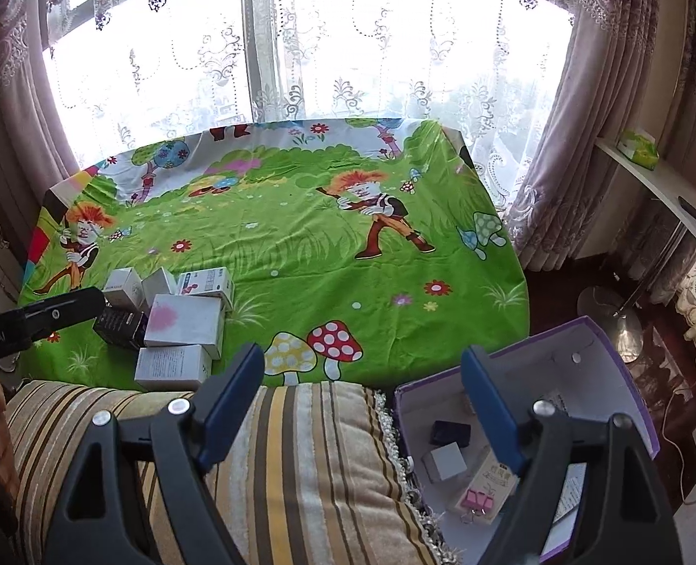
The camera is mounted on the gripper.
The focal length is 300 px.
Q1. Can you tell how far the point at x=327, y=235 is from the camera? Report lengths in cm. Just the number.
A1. 45.3

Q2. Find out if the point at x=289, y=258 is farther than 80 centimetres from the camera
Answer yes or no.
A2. no

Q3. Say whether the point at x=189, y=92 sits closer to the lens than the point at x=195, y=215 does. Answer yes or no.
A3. no

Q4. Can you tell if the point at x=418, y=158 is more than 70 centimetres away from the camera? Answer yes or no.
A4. no

